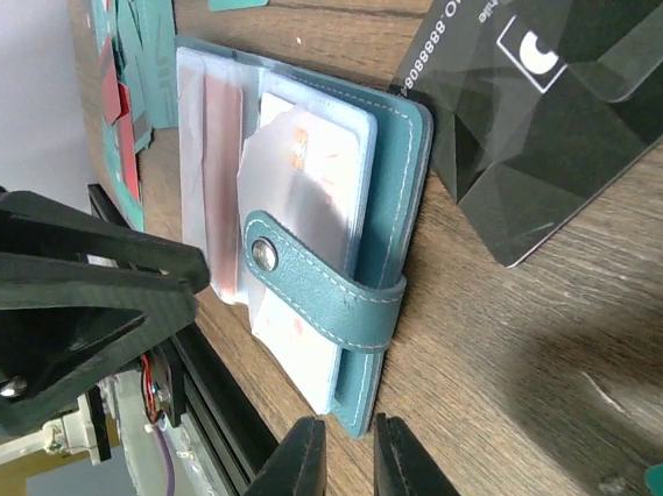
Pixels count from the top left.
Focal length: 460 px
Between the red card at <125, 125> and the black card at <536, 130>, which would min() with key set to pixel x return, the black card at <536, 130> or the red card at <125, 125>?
the red card
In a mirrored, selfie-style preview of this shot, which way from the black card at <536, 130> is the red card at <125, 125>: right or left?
right
